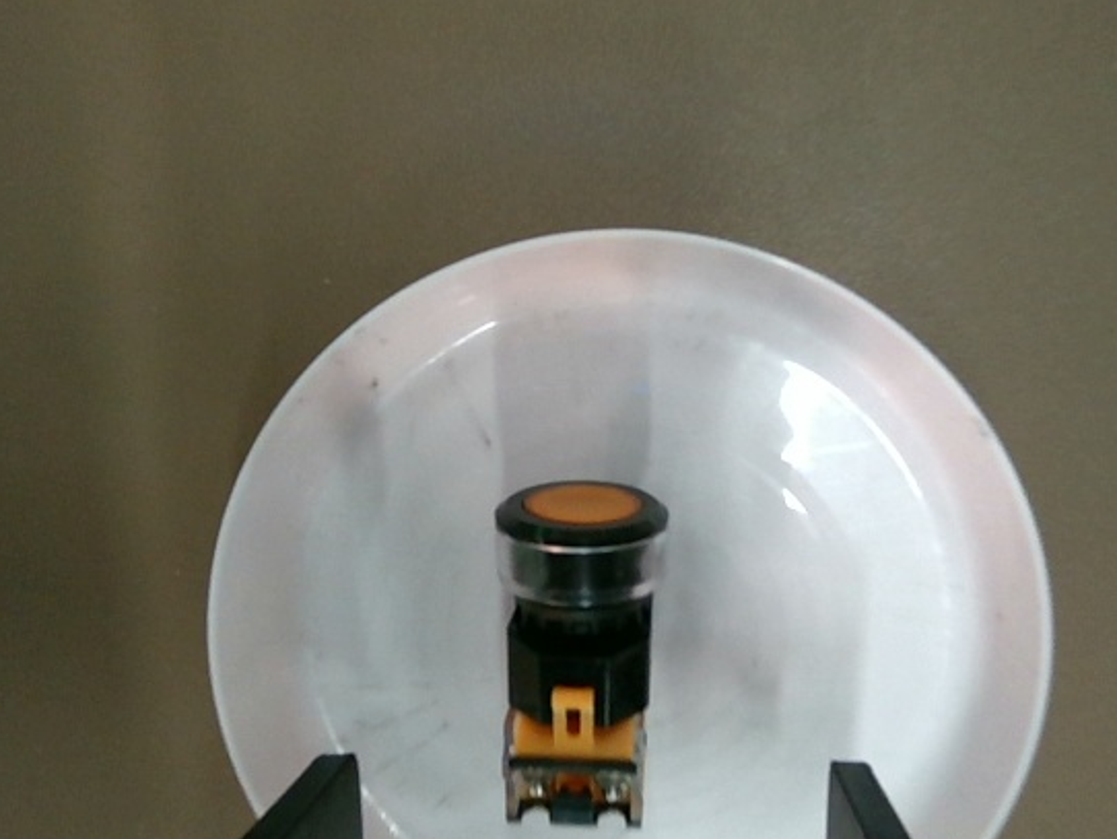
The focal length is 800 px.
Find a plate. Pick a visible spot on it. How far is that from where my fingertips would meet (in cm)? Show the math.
Where the fingertips would meet: at (601, 780), depth ~ 16.4 cm
Plate: at (852, 609), depth ~ 18.7 cm
Forward = object depth - fingertip depth = 18.7 - 16.4 = 2.3 cm
Right of the fingertips ~ 5.7 cm
Down from the fingertips ~ -3.2 cm
Total distance = sqrt(forward**2 + right**2 + down**2) = sqrt(2.3**2 + 5.7**2 + (-3.2)**2) = 6.9 cm
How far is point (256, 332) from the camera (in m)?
0.183
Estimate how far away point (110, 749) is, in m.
0.201
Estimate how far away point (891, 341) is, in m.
0.166
